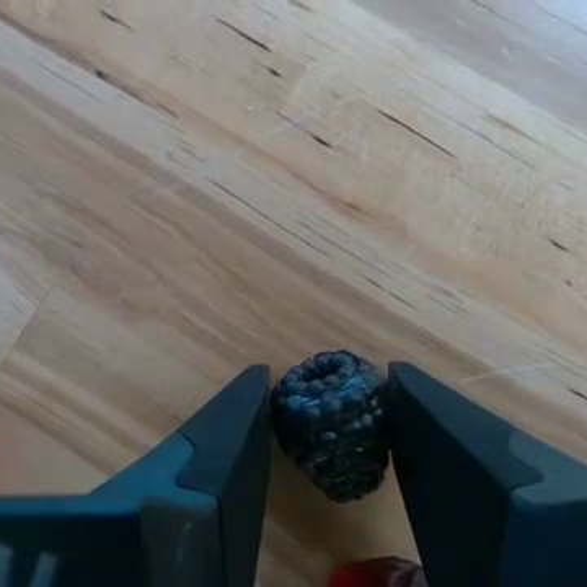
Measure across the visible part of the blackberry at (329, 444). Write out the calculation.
True size: about 2.6 cm
Endpoints: (325, 353), (332, 500)
Size in the image = sqrt((332 - 325)^2 + (500 - 353)^2) = 147 px
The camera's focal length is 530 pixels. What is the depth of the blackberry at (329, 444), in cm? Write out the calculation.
Distance = focal length * true size / size in the image = 530 * 2.6 / 147 = 9.4 cm
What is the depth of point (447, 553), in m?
0.074
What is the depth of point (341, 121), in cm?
11.9
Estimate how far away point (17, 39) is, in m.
0.120
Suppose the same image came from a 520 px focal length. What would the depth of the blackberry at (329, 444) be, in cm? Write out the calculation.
Distance = focal length * true size / size in the image = 520 * 2.6 / 147 = 9.2 cm
